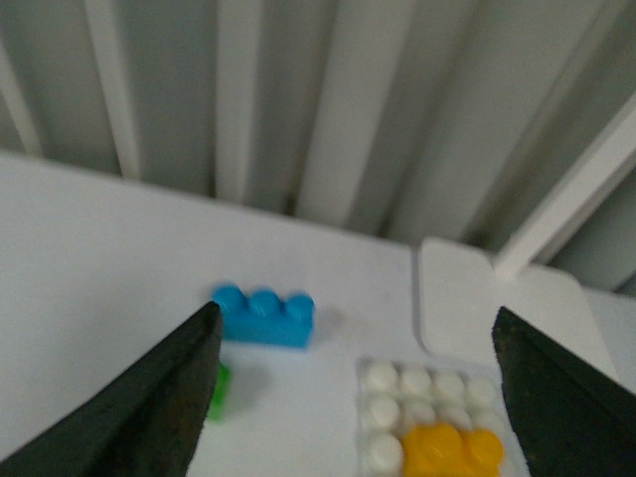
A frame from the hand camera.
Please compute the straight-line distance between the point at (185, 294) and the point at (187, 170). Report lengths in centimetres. 22.8
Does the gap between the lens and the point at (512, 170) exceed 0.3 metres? yes
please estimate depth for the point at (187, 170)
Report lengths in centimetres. 55.6
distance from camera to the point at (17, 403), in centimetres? 29.9
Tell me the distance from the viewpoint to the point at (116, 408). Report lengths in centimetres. 6.4
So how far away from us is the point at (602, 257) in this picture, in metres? 0.531
